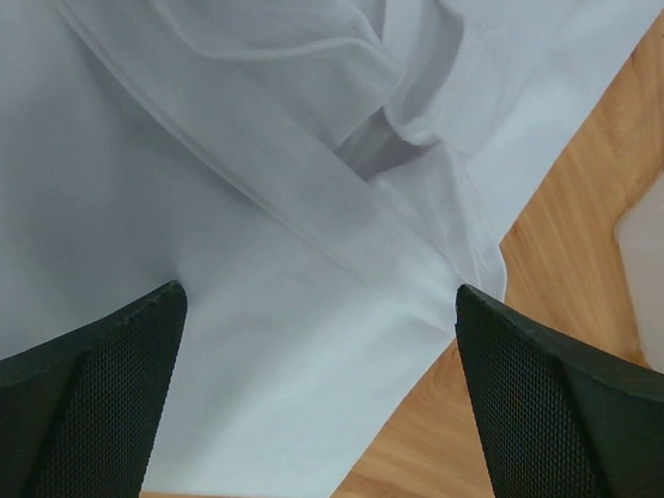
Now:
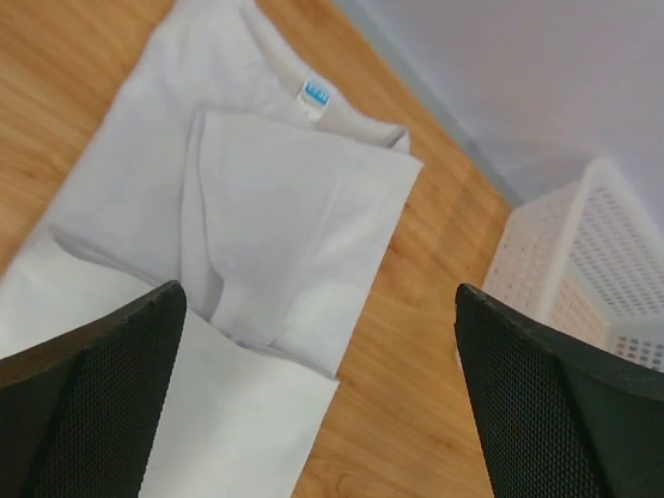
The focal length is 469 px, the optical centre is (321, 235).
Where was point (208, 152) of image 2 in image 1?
out of view
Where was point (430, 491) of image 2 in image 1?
hidden
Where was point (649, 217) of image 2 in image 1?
out of view
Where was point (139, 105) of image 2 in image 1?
out of view
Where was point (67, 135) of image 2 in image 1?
out of view
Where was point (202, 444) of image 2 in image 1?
[337, 272]
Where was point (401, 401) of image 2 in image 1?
[550, 268]
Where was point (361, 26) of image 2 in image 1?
out of view
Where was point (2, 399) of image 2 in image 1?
on the gripper
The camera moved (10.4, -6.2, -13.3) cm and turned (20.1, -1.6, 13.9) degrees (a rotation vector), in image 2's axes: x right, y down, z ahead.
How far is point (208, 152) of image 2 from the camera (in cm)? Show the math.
Same point in image 1: out of view, so can't triangulate
Estimated depth ≈ 32.3 cm
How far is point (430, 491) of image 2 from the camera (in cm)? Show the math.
Same point in image 1: hidden, so can't triangulate
Estimated depth ≈ 43.8 cm
